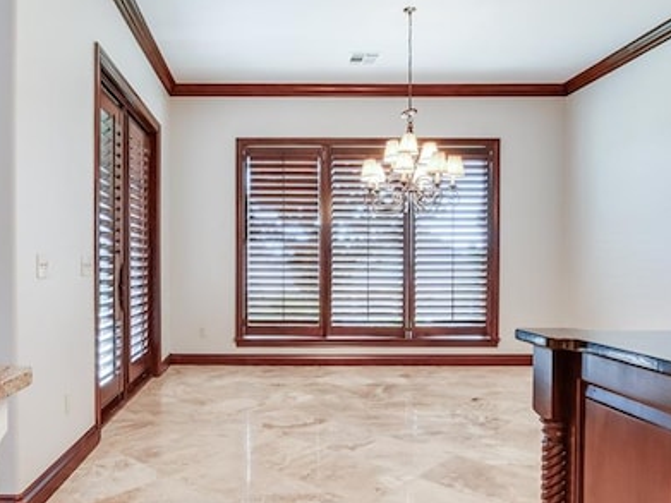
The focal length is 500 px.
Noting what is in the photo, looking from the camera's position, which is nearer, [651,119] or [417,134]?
[651,119]

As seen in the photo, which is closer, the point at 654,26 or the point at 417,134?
the point at 654,26

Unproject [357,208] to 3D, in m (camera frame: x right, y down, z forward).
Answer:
(0.22, -0.47, 5.65)

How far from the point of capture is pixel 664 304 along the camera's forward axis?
4.37 meters

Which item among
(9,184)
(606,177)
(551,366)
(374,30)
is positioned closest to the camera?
(551,366)

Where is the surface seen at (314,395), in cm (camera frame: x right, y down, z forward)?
(-20, 128, 439)

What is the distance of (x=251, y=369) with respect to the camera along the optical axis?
5.28 meters

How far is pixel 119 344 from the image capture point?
12.3 feet

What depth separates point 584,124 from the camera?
5515 millimetres

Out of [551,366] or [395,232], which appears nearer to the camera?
[551,366]

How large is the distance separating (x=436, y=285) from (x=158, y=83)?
363cm

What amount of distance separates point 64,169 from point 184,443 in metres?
1.84

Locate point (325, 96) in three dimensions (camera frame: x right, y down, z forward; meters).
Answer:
(-0.14, -1.69, 5.58)

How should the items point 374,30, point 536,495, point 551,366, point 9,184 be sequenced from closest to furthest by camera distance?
1. point 551,366
2. point 9,184
3. point 536,495
4. point 374,30

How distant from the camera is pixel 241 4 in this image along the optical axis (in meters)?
3.81

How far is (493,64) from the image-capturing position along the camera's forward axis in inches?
203

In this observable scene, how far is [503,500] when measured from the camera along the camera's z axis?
2.55 meters

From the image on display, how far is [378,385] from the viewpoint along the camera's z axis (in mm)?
4811

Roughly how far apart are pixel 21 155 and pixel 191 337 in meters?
3.57

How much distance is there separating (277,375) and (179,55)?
10.7 ft

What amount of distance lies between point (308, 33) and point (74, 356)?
3173mm

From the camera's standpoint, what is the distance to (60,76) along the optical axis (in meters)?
2.55

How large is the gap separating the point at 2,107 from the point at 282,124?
3.68 metres
